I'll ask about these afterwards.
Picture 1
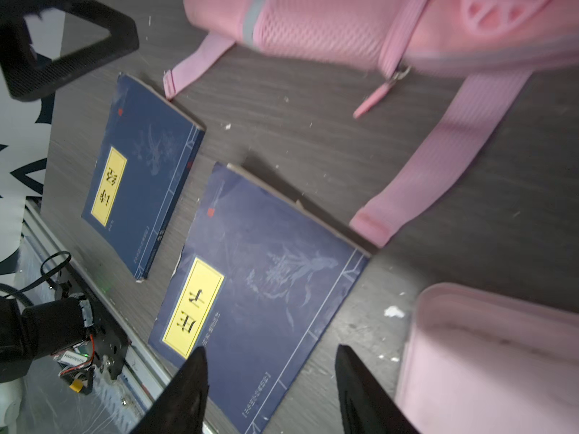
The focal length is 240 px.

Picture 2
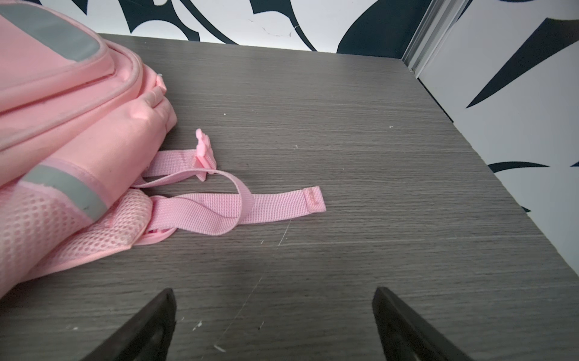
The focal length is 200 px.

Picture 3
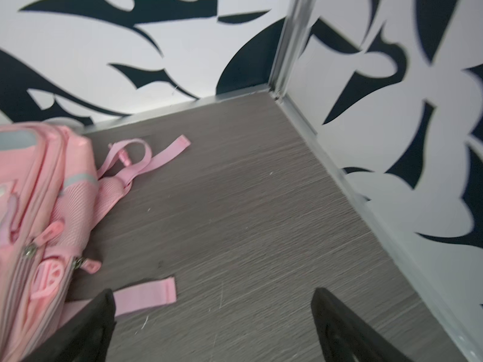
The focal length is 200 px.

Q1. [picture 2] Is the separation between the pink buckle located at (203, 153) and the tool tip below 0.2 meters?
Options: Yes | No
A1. Yes

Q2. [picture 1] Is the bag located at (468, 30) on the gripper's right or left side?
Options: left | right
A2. right

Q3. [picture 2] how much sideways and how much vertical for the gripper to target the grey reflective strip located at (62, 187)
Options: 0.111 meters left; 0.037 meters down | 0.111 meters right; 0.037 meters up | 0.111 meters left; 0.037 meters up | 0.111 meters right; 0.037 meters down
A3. 0.111 meters left; 0.037 meters up

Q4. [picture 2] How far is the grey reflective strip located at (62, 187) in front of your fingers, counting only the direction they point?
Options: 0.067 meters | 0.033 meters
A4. 0.033 meters

